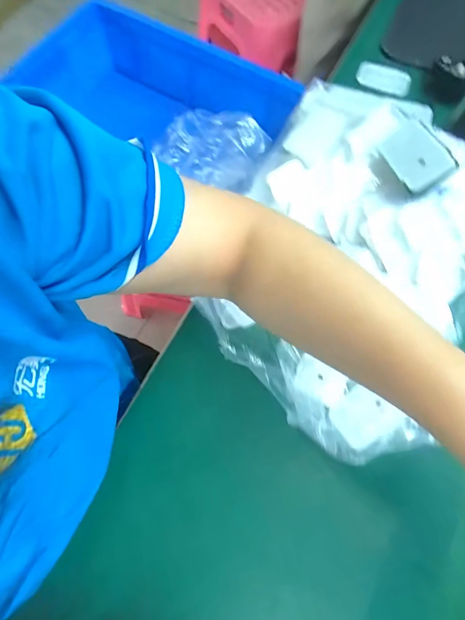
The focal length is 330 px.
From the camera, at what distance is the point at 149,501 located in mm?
297

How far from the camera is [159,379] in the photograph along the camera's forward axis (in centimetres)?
32.3

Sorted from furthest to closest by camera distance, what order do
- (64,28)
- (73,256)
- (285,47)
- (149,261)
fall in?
(285,47) > (64,28) > (149,261) > (73,256)

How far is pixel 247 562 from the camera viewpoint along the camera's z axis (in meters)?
0.28

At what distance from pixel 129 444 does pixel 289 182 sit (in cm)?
31.0

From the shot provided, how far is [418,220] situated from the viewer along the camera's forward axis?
330mm

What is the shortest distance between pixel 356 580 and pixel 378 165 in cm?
37.9

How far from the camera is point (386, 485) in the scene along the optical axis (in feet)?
1.00

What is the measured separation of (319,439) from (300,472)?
2.04 inches

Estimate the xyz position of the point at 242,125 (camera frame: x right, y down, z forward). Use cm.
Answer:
(1.8, -35.3, 63.8)

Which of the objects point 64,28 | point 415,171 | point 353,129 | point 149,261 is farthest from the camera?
point 64,28

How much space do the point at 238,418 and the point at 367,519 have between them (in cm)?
14.2

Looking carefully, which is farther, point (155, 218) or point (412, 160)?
point (412, 160)

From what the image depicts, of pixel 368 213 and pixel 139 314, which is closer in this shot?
pixel 368 213

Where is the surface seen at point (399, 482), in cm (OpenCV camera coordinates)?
(15.2, 15.6, 30.3)

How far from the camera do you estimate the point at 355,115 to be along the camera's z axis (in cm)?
36.5

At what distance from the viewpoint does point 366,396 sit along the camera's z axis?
31.1 centimetres

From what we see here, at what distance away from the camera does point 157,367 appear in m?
0.32

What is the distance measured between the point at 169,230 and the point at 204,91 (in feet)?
2.37

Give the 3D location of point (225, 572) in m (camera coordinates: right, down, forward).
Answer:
(-0.006, 0.219, 0.278)

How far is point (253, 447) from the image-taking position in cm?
32.5

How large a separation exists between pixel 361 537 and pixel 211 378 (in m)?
0.19
